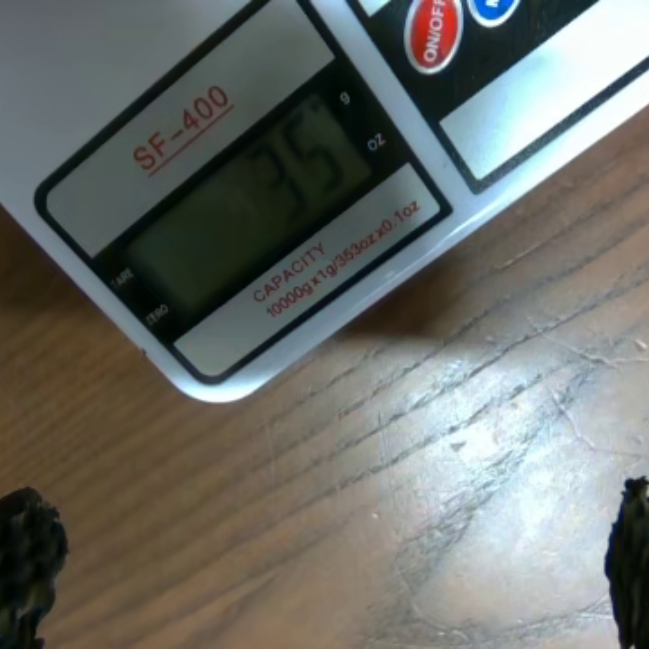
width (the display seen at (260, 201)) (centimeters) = 2
